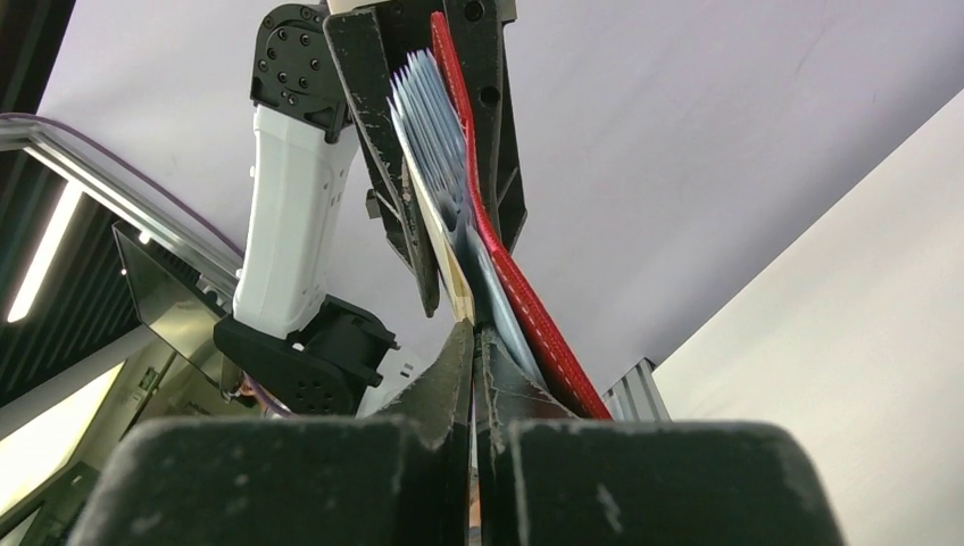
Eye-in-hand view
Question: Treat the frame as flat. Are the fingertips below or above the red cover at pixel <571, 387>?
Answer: above

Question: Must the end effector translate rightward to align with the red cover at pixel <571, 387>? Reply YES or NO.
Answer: YES

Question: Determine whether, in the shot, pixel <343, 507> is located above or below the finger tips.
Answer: below

